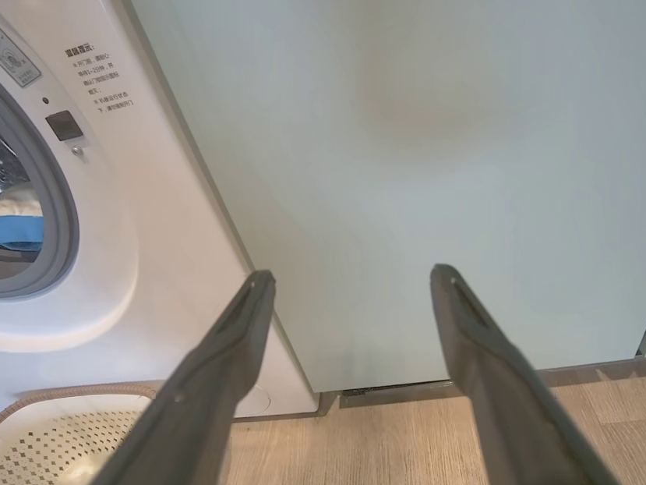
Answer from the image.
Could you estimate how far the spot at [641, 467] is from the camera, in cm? 42.4 cm
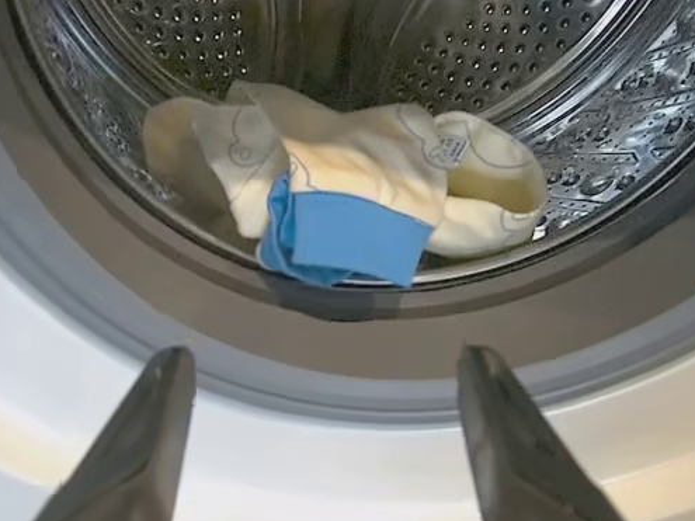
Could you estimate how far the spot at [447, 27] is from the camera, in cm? 58.9 cm
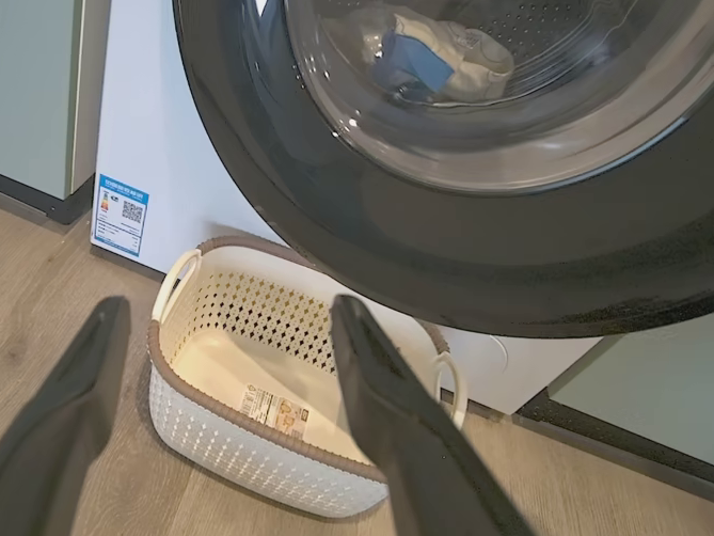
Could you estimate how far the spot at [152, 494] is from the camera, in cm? 50.8 cm
